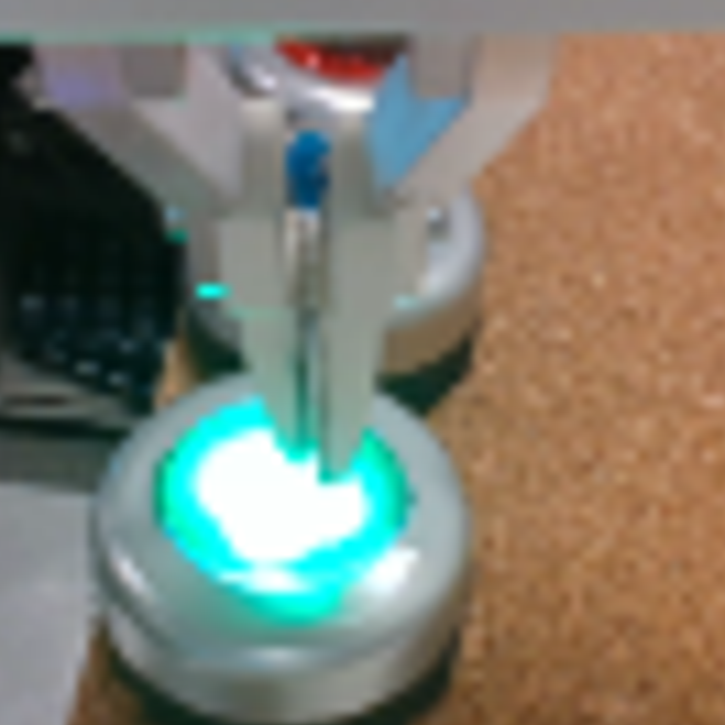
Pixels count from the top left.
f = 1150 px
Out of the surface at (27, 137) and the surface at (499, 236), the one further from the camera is the surface at (27, 137).
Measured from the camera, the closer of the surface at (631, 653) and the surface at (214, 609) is the surface at (214, 609).
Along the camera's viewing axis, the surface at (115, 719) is 21 cm out.
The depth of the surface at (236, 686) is 19 cm.
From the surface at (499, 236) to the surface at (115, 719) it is 17 cm.
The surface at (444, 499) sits 21 cm from the camera.
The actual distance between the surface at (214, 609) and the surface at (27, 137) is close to 182 cm.
